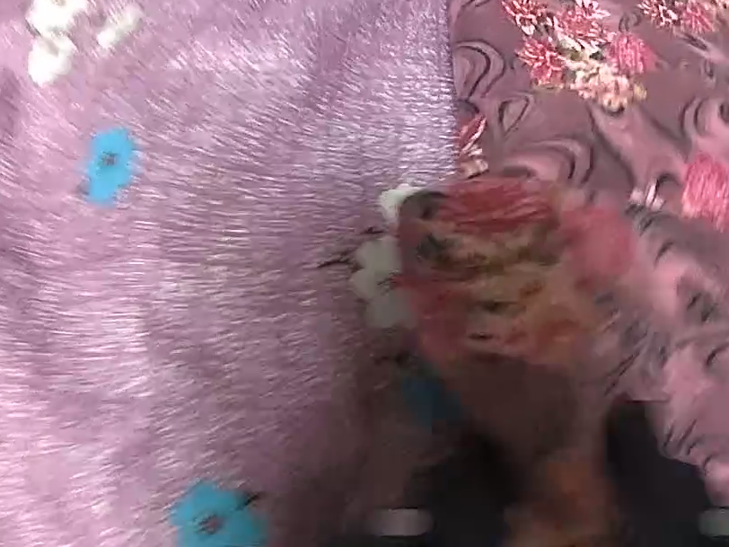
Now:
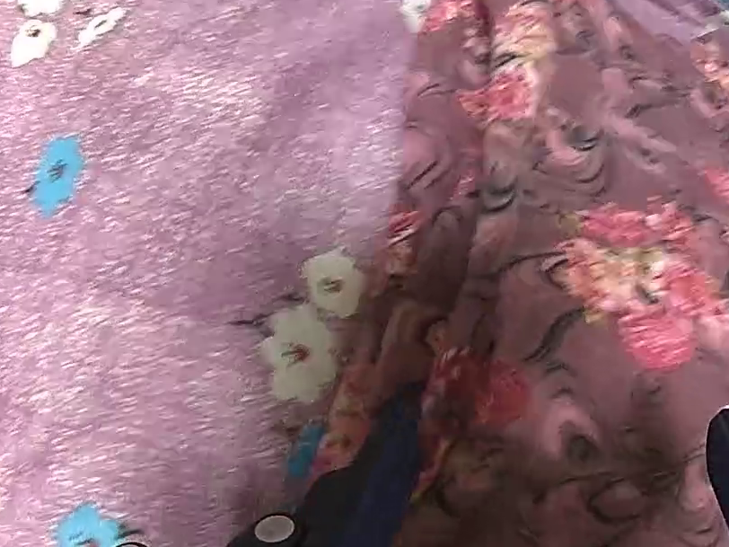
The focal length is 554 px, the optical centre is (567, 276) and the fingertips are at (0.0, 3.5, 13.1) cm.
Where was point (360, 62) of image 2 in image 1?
[387, 12]
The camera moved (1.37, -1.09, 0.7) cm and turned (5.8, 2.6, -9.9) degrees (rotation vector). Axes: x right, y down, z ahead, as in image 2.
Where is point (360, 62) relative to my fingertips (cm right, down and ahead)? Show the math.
Same point in image 1: (387, 12)
Lens distortion: too large to triangulate
Estimated depth: about 15.1 cm
Right of the camera: about -6.3 cm
Down from the camera: about -6.5 cm
Offset = (right, down, depth) - fingertips = (-6.3, -6.5, 15.1) - (0.0, 3.5, 13.1) = (-6.3, -10.0, 2.0) cm
Is that point where the fingertips would close? no
